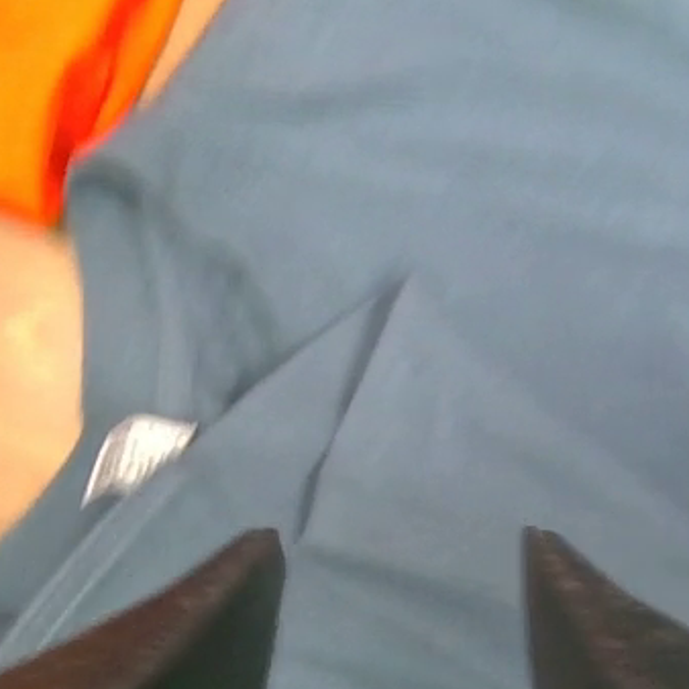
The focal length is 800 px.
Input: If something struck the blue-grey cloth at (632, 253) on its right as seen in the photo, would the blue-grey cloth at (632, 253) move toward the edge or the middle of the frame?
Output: the middle
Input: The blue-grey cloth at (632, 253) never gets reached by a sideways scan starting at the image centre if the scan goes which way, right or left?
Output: left
